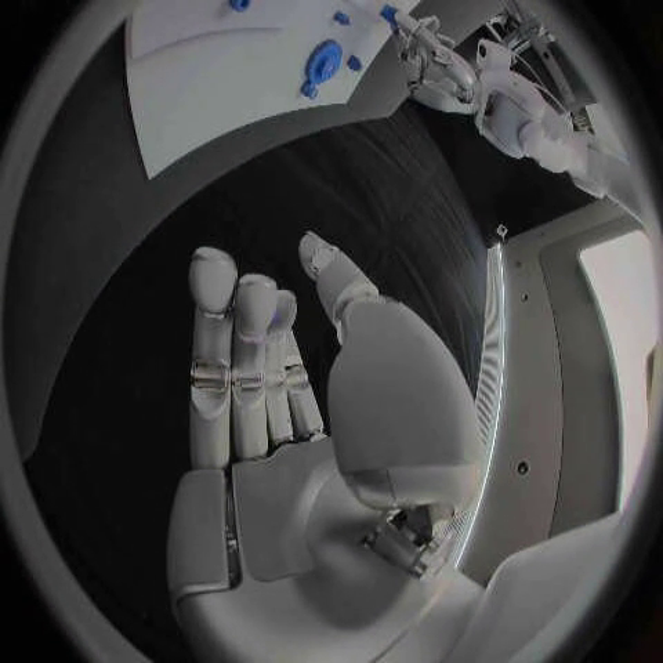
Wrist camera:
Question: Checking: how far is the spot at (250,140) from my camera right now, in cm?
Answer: 20.9 cm

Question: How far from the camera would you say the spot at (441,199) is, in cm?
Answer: 148.9 cm

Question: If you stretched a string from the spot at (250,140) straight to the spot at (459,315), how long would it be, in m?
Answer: 1.634 m

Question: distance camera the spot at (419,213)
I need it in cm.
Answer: 119.9 cm

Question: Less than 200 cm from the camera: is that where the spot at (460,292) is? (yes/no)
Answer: Yes

